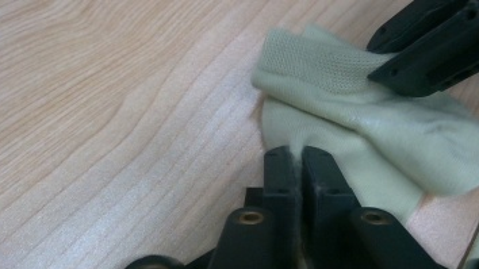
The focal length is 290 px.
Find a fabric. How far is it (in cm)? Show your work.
Position in the image: (407, 145)
Opposite edges: (259, 61), (474, 187)
Size in pixels = sqrt((474 - 259)**2 + (187 - 61)**2) = 249 px
Real size ~ 8.4 cm
Distance = focal length * real size / size in pixels = 290 * 8.4 / 249 = 9.8 cm
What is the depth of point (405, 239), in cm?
6.1
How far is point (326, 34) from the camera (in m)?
0.122
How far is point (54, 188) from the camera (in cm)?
10.5
